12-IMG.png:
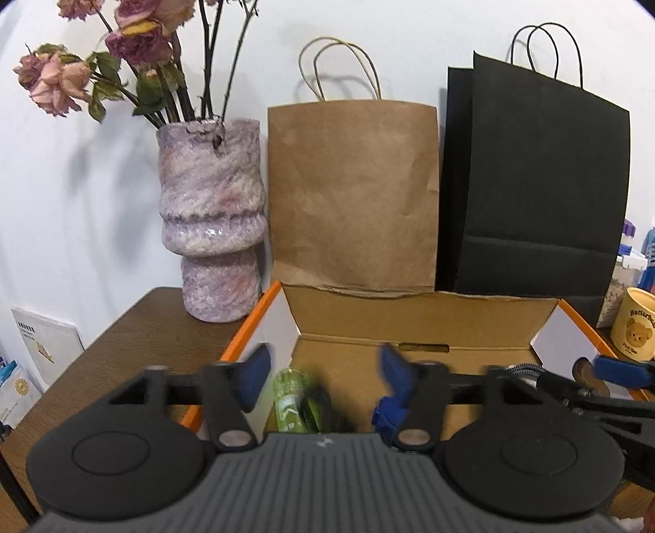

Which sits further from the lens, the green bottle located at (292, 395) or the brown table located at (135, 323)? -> the brown table
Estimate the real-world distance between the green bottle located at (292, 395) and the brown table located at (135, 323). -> roughly 10.7 inches
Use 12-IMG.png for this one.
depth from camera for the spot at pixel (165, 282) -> roughly 19.1 inches
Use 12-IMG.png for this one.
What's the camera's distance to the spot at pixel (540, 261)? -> roughly 11.5 inches
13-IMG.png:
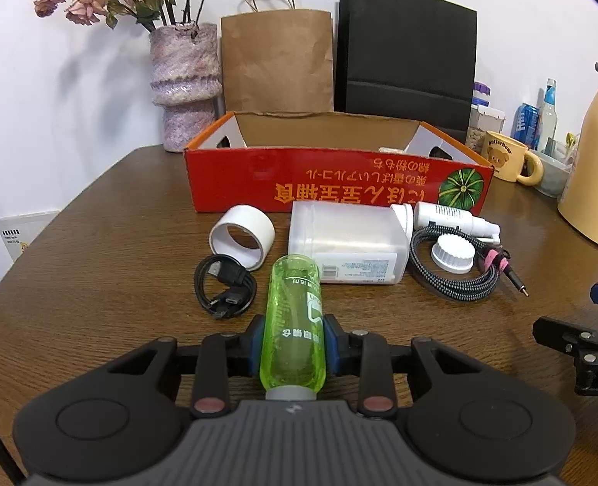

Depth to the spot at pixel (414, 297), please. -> roughly 7.8 inches
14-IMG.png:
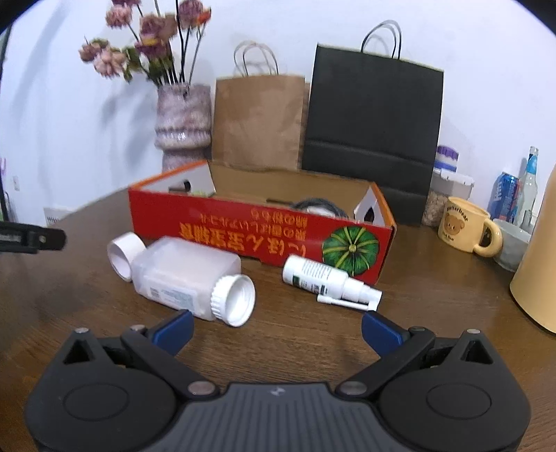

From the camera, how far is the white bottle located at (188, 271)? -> roughly 8.1 inches
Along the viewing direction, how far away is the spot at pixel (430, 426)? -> roughly 1.5 inches
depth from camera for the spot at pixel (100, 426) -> roughly 1.3 inches
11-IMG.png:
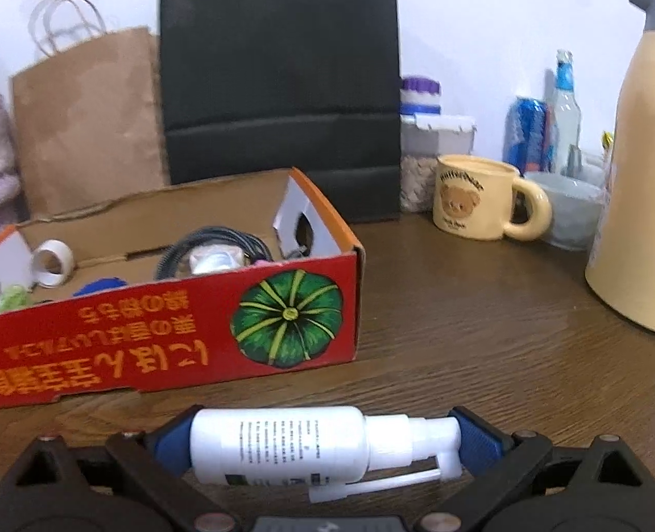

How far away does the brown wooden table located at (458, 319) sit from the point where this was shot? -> roughly 10.4 inches
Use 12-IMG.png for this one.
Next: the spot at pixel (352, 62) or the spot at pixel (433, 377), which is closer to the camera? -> the spot at pixel (433, 377)
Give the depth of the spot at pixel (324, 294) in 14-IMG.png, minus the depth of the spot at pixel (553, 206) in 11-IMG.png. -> -4.7 inches
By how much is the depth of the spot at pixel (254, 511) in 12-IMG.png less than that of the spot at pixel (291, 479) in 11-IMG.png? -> 2.5 inches
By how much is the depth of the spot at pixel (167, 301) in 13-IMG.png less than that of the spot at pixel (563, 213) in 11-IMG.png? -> 6.6 inches
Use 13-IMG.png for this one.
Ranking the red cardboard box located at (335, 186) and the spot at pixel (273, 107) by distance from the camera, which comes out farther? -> the spot at pixel (273, 107)
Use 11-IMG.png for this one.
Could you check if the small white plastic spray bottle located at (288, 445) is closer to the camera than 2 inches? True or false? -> false
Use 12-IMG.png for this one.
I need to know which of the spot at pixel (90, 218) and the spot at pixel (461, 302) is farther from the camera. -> the spot at pixel (90, 218)
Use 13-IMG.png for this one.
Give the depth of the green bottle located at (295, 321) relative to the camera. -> roughly 5.2 inches
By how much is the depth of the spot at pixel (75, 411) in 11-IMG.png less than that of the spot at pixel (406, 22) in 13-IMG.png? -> 7.3 inches
